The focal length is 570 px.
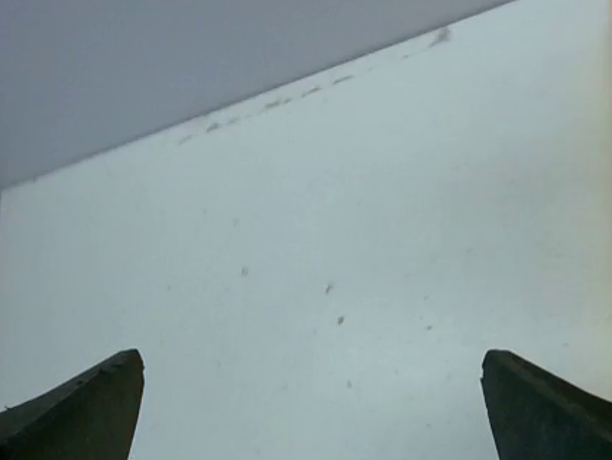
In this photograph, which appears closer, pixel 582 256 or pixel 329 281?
pixel 582 256

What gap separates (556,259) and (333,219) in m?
0.167

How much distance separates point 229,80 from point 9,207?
431 millimetres

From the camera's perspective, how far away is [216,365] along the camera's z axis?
1.570ft

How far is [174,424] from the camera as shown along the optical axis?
49.2 centimetres

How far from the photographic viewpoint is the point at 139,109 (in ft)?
1.834

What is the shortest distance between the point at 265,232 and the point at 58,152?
0.329m

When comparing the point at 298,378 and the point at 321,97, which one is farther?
the point at 321,97

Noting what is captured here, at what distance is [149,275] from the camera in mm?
557

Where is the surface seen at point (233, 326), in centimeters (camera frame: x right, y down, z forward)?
(-6.1, 8.1, 47.6)

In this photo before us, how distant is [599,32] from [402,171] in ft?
0.484

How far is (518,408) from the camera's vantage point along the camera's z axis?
0.395 feet

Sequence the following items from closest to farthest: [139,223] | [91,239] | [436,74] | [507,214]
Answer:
1. [507,214]
2. [436,74]
3. [139,223]
4. [91,239]

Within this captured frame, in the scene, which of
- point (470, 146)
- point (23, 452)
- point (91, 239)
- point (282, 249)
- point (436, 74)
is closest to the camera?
point (23, 452)

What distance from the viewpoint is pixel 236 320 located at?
476 millimetres

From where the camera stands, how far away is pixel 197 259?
1.709 ft

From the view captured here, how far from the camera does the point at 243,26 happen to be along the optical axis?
1.411 feet

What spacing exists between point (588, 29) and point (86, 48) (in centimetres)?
36.5

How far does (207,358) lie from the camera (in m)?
0.486

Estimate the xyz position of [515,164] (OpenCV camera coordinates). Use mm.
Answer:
(133, -41, 362)

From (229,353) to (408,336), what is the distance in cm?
16.6

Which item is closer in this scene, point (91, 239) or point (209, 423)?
point (209, 423)

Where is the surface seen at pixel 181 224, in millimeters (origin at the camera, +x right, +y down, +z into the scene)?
(-118, -4, 544)
